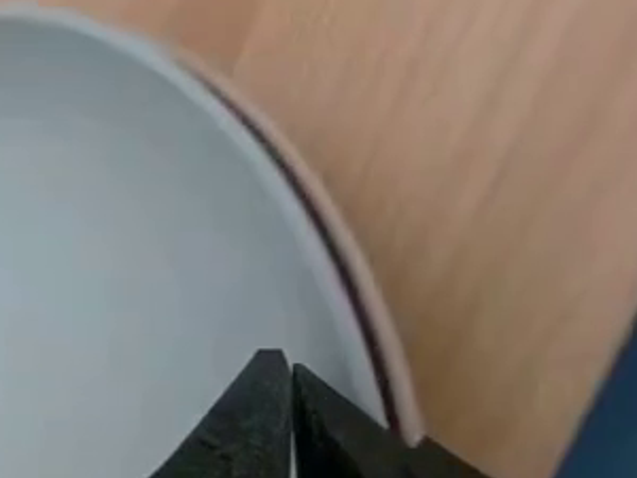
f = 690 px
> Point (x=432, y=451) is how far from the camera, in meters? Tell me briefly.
Measured from the camera, point (x=432, y=451) is 0.074 m away.
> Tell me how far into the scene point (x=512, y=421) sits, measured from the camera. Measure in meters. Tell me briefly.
From where the picture was taken, point (x=512, y=421) is about 0.125 m away.
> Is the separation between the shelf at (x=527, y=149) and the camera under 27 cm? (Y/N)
Y
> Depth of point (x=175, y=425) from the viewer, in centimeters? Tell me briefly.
From where the picture was taken, point (x=175, y=425) is about 14.3 cm away.
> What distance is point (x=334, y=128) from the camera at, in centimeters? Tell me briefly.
The depth of point (x=334, y=128) is 14.5 cm.
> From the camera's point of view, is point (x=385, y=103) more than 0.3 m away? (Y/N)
N
